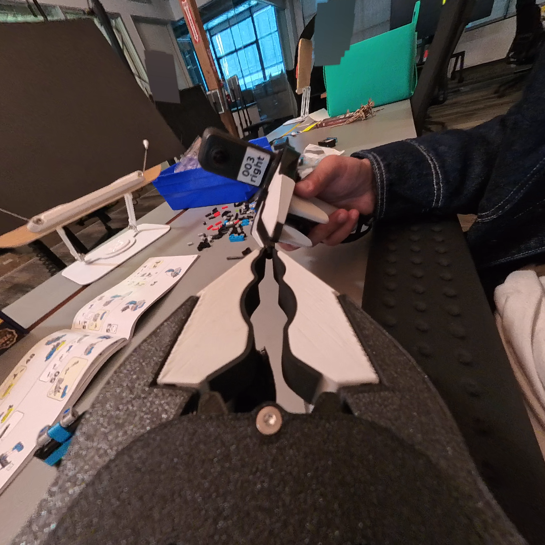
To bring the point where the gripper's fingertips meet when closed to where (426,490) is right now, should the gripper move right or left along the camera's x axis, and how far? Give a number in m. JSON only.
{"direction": "right", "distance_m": 0.028}

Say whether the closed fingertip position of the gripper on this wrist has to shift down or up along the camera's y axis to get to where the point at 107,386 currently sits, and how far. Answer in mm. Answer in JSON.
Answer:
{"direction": "down", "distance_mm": 45}

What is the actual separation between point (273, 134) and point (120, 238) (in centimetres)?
110.1

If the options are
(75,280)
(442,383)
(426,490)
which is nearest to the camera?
(426,490)

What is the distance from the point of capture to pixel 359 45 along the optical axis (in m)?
1.03

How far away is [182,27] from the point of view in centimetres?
457.5

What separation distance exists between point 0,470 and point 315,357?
0.32 metres

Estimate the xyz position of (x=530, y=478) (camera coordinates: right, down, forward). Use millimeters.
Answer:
(128, 102, 113)

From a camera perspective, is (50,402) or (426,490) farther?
(50,402)

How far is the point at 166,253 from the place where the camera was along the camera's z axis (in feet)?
1.54

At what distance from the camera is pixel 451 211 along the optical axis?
276 millimetres

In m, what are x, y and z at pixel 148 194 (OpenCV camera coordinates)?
(-2.080, -1.313, 3.838)

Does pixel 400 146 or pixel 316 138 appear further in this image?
pixel 316 138

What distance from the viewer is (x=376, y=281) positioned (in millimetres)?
240

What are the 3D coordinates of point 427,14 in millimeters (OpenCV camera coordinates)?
(2837, -4725, 4189)

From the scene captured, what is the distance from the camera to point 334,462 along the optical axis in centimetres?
4.5

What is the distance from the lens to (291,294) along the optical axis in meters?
0.10

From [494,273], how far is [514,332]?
0.355 feet

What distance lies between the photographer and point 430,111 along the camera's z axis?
345.2 cm

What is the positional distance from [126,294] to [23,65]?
42.4cm

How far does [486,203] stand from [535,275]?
0.10 m

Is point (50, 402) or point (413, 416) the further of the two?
point (50, 402)

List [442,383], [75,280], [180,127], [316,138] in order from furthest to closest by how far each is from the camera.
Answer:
[180,127], [316,138], [75,280], [442,383]

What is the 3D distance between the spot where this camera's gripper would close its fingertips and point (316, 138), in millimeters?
976

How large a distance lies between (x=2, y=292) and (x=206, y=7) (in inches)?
223.44

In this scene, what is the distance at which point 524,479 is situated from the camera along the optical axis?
113mm

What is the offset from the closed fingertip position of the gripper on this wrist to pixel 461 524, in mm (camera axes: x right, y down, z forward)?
(32, 57, -114)
